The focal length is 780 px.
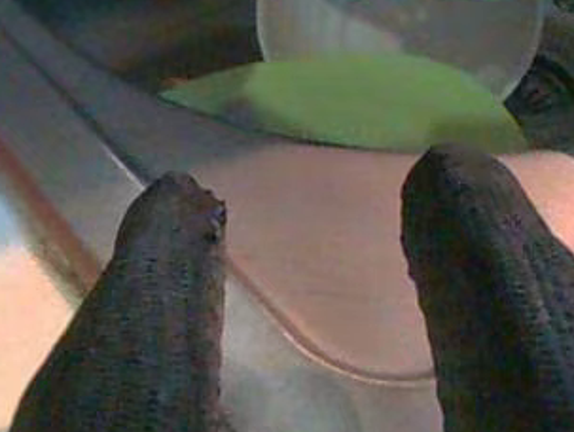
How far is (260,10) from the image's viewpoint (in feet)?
1.41

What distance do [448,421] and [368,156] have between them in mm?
65

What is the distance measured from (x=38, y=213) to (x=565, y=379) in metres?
0.10

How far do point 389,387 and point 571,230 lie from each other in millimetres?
48

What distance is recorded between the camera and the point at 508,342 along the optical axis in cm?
7.0

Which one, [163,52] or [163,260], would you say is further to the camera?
[163,52]

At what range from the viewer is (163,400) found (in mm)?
64

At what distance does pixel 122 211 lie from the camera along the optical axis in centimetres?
13.2

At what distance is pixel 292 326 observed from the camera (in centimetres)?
11.5

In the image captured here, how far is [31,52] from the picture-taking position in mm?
164

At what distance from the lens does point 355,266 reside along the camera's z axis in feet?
0.41

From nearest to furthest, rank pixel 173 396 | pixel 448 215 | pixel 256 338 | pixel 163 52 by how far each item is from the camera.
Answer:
pixel 173 396
pixel 448 215
pixel 256 338
pixel 163 52

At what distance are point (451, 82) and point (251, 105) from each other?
10.5cm

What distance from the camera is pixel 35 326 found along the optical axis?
122mm

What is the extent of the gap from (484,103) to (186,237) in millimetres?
329

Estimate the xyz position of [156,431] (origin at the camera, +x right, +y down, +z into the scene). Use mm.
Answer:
(-10, 17, 62)

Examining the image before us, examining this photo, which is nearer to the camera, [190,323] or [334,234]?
[190,323]

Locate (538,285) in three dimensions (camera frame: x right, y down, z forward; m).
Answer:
(0.023, 0.006, 0.073)

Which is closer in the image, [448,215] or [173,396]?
[173,396]

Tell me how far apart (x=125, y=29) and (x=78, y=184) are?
1.137ft

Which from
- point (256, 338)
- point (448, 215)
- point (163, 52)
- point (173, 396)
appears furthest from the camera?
point (163, 52)

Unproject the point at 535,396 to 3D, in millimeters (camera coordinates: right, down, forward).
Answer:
(20, 15, 65)

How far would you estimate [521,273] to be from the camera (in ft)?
0.24
